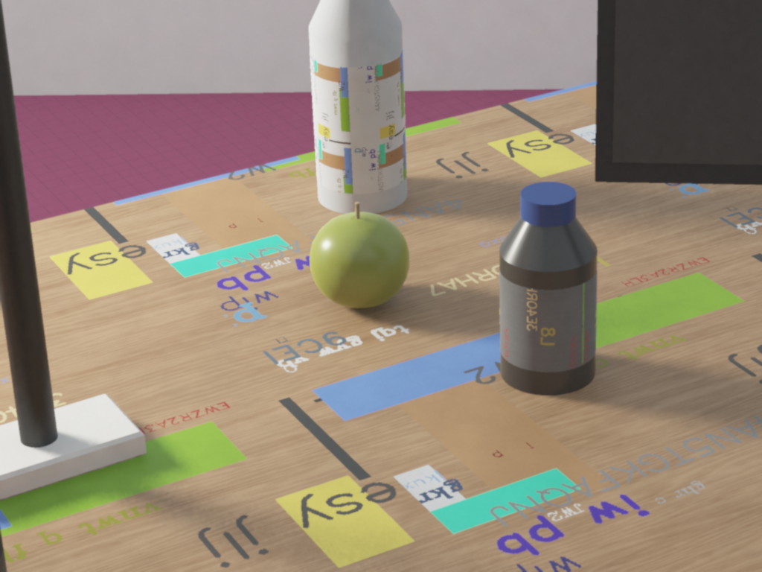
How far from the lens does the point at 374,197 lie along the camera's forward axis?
4.299 feet

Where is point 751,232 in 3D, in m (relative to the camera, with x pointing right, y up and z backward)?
(0.237, 0.035, -1.271)

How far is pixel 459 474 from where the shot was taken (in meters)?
1.032

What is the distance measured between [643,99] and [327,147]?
13.33 inches

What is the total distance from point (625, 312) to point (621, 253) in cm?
7.8

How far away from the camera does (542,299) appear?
1071 millimetres

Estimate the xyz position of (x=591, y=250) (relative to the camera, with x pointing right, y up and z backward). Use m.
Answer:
(0.114, 0.019, -1.077)

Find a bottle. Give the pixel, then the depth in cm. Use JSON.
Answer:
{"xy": [548, 295], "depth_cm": 107.0}

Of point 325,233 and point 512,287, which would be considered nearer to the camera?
point 512,287

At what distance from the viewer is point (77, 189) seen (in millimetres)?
3257

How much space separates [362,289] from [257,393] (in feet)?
0.328

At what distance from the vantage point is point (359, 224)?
1.174m

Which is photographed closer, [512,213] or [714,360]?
[714,360]

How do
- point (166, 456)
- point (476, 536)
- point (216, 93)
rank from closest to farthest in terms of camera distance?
point (476, 536) < point (166, 456) < point (216, 93)

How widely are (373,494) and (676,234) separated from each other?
13.73 inches

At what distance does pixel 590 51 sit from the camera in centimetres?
353.4

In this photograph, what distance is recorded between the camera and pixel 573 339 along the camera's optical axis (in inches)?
42.74

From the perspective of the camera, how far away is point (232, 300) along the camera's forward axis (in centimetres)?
121.3
